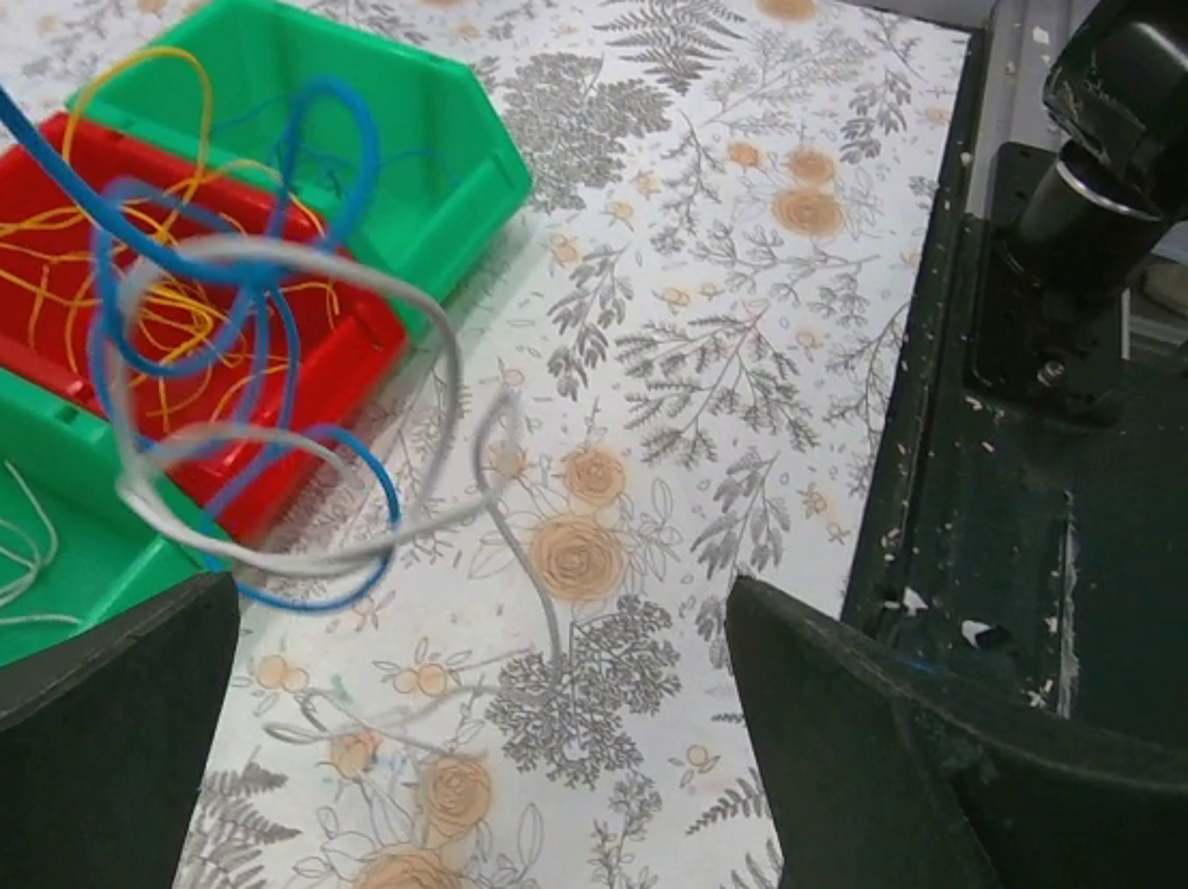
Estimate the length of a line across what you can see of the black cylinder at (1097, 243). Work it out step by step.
Real span ≈ 6.3 cm
Opposite edges: (1031, 195), (1137, 272)
Span in pixels = sqrt((1137 - 1031)^2 + (272 - 195)^2) = 131 px
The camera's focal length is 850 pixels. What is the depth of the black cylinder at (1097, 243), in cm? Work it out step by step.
Depth = focal length * real span / span in pixels = 850 * 6.3 / 131 = 40.9 cm
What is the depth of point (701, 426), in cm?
38.8
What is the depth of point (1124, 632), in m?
0.339
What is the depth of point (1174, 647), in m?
0.336
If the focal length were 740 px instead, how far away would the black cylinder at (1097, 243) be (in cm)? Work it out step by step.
Depth = focal length * real span / span in pixels = 740 * 6.3 / 131 = 35.6 cm
